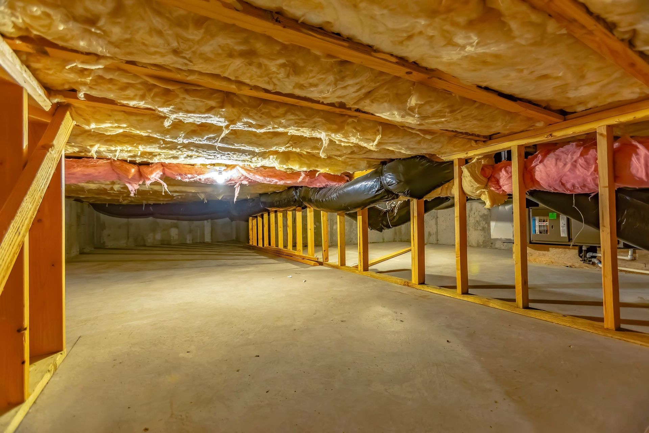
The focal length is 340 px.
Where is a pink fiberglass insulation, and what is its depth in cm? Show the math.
Position in the image: (188, 173)
Edge pixels: (65, 169), (346, 179)
Size in the image = sqrt((346 - 65)**2 + (179 - 169)**2) = 281 px
Actual size ~ 291.2 cm
Distance from the camera = focal length * actual size / size in the image = 340 * 291.2 / 281 = 352.3 cm
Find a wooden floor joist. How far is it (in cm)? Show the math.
Position in the image: (204, 83)
Edge pixels: (6, 44), (486, 138)
Size in the image = sqrt((486 - 6)**2 + (138 - 44)**2) = 489 px
Actual size ~ 255.7 cm
Distance from the camera = focal length * actual size / size in the image = 340 * 255.7 / 489 = 177.8 cm
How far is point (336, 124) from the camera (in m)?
2.332
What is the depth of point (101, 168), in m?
3.284
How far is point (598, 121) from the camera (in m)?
2.097
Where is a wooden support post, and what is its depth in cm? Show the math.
Position in the image: (608, 227)
Edge pixels: (605, 126), (613, 328)
Size in the image = sqrt((613 - 605)**2 + (328 - 126)**2) = 202 px
Actual size ~ 124.8 cm
Distance from the camera = focal length * actual size / size in the image = 340 * 124.8 / 202 = 210.1 cm
